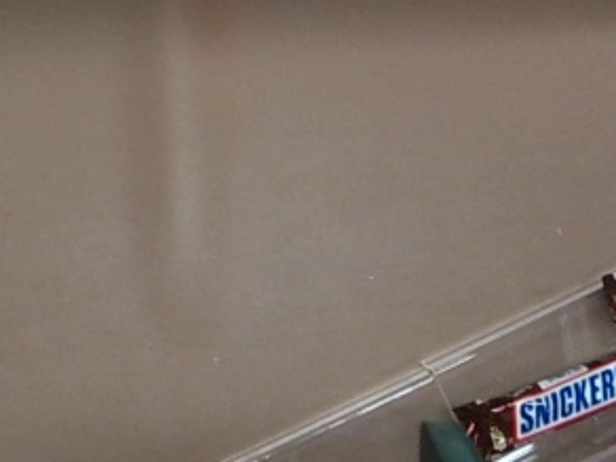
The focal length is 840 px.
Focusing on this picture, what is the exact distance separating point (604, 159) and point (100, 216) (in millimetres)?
369

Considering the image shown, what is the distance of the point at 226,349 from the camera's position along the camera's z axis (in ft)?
1.919

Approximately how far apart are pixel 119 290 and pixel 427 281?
0.217 m

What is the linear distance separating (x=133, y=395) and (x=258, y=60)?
262mm

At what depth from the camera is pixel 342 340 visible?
0.592 m

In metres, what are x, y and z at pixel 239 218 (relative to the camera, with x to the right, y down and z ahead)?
(-0.049, -0.009, 0.603)

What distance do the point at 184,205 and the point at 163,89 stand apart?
0.304 feet

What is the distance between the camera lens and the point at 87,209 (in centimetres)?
59.4

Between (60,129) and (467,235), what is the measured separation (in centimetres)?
30.6

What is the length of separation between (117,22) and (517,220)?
0.337 m

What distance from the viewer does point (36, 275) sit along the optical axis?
582 mm

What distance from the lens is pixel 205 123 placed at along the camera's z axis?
0.616m

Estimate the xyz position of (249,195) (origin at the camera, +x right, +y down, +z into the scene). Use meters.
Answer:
(-0.042, -0.026, 0.607)

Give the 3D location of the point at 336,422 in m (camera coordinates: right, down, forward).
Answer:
(0.018, 0.128, 0.581)

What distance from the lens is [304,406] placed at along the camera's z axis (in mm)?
583

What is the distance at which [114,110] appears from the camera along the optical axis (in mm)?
613

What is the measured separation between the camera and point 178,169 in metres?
0.605

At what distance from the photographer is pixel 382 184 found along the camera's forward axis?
0.617 m
